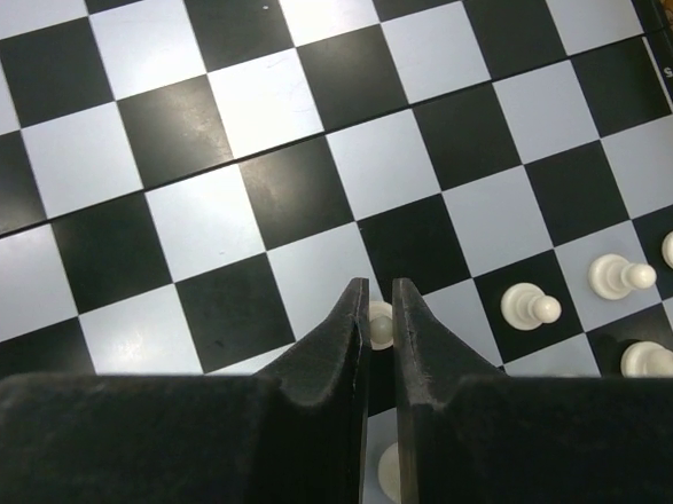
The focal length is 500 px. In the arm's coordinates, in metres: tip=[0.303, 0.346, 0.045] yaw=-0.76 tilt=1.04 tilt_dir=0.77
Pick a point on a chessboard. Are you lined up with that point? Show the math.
Chessboard: pixel (178, 126)
Going straight down, the gripper lands at: (377, 289)
Gap right in the picture ≈ -0.067 m
Gap up in the picture ≈ 0.055 m
Picture right, in the arm's axes = (cos(yaw), sin(yaw)) = (cos(-0.76), sin(-0.76)) = (0.725, -0.689)
Picture up, in the arm's axes = (-sin(yaw), cos(yaw)) = (0.689, 0.725)
Move = gap right × picture right + gap up × picture up = -0.067 × (0.725, -0.689) + 0.055 × (0.689, 0.725) = (-0.011, 0.086) m
New position = tip + move = (0.303, 0.346) + (-0.011, 0.086) = (0.292, 0.432) m
Length of the move = √((-0.011)² + 0.086²) = 0.087 m
Lined up (within 0.02 m)? 0.087 ≥ 0.02, so no
